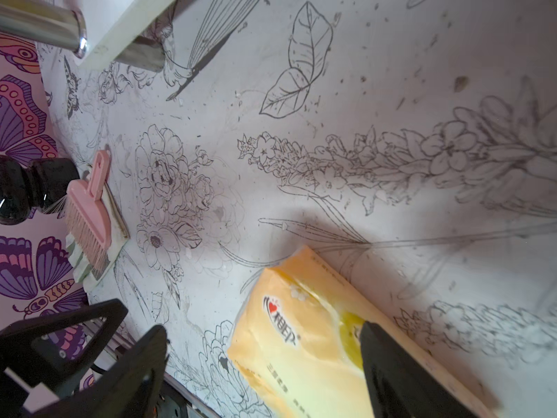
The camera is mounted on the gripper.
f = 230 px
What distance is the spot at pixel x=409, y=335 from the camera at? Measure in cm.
14.4 centimeters.
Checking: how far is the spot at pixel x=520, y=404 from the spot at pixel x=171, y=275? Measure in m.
About 0.295 meters apart.
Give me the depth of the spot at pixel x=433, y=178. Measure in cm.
The spot at pixel x=433, y=178 sits about 12.3 centimeters away.
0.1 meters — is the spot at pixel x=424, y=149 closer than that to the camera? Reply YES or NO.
NO
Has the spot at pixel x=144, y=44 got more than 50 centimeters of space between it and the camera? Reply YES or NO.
NO
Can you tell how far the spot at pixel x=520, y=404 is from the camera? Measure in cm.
That's 12.1 centimeters.
